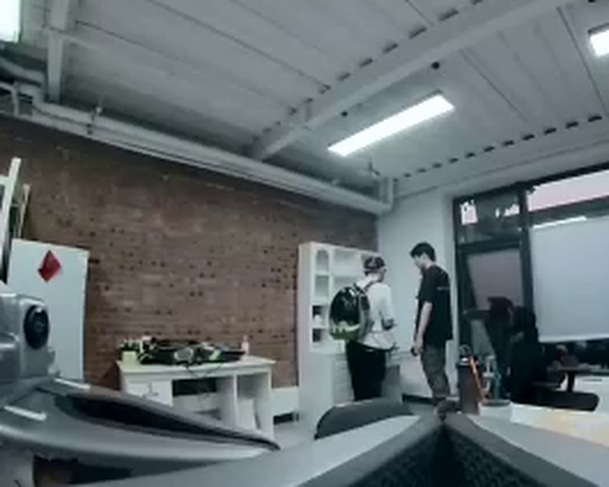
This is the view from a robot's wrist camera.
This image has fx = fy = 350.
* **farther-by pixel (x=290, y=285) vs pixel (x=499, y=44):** 2.0 m.
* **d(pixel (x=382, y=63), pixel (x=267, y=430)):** 3.1 m.
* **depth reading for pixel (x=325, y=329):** 3.7 m.
